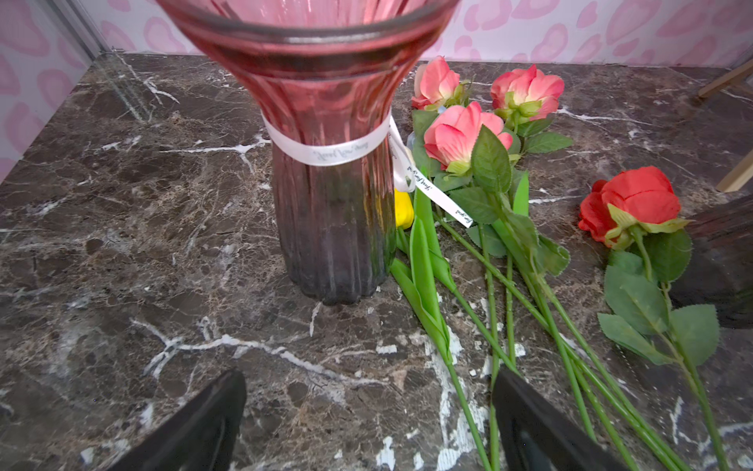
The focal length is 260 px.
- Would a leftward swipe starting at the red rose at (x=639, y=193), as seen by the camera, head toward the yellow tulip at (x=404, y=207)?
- Yes.
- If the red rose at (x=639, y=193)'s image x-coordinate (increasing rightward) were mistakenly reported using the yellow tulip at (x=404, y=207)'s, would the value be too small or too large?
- Too small.
